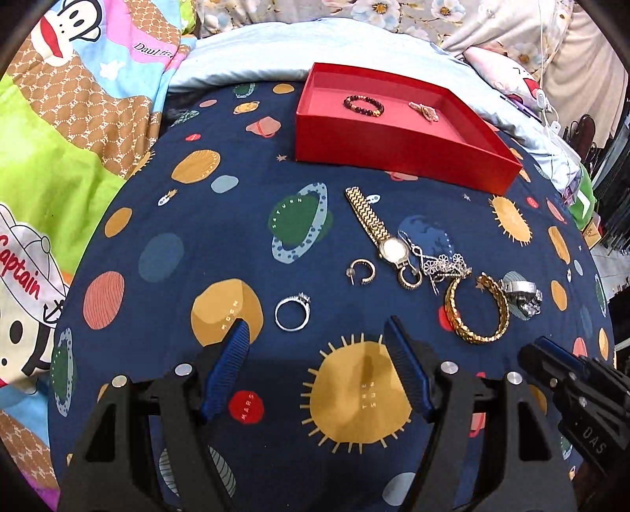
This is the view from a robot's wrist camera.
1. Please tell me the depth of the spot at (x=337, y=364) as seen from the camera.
12.6 cm
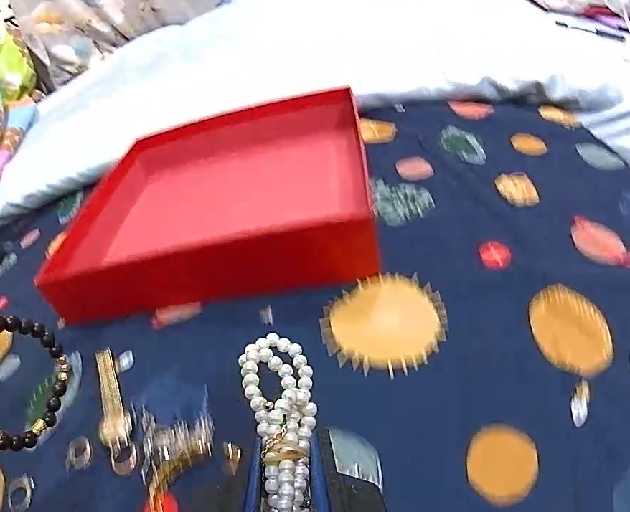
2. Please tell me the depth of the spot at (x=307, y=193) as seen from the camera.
37.0 cm
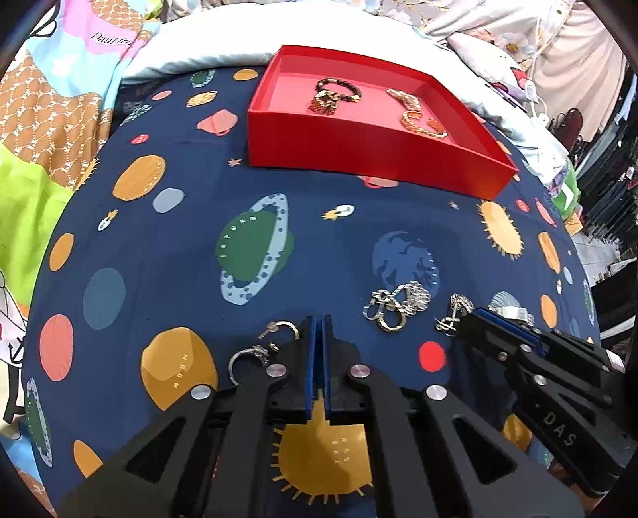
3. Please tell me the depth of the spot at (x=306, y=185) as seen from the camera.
17.3 cm
